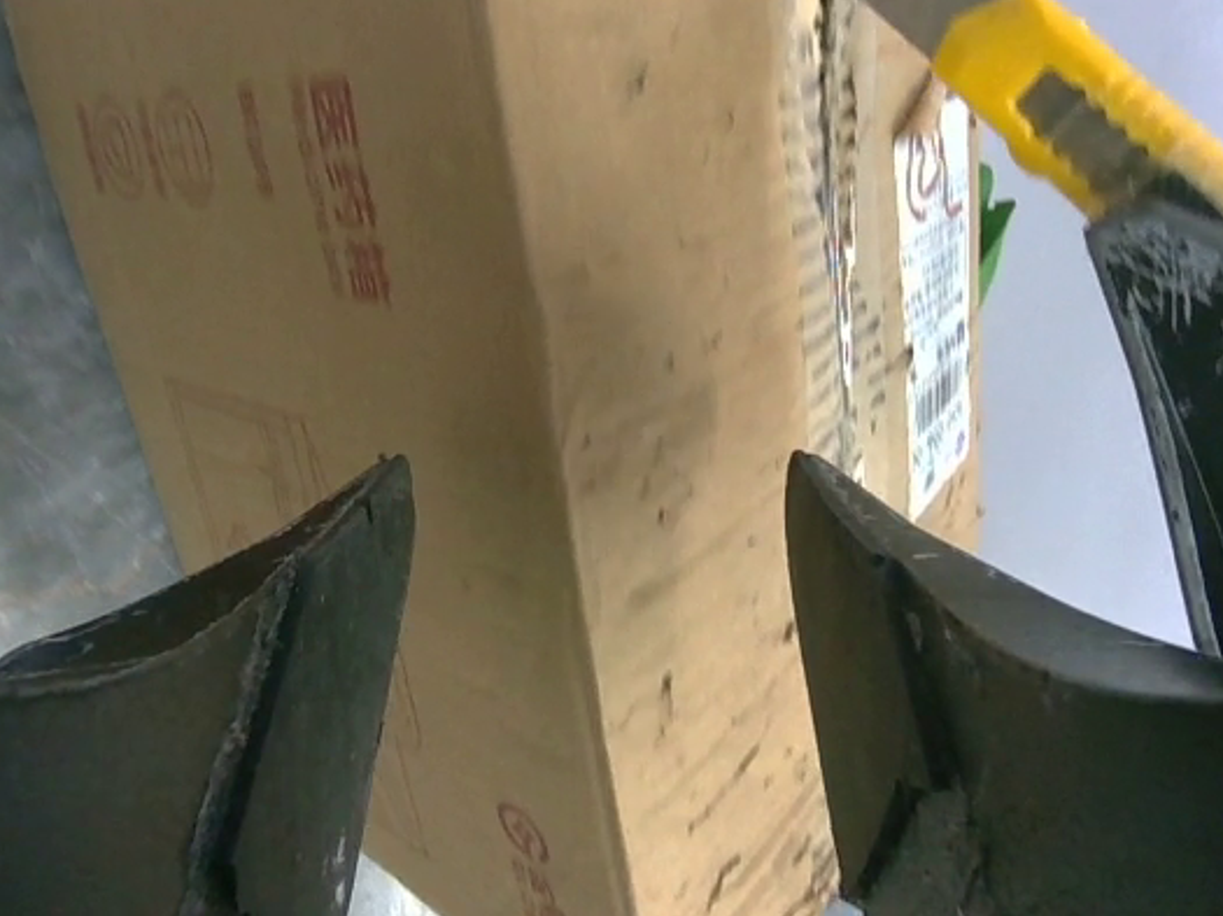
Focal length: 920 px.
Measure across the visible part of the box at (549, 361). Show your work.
Real span ≈ 21.3 cm
Edges: (111, 352), (901, 369)
Span in pixels = √((901 - 111)² + (369 - 352)²) = 790 px
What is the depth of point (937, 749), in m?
0.081
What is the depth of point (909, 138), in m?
0.225
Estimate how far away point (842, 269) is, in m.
0.204
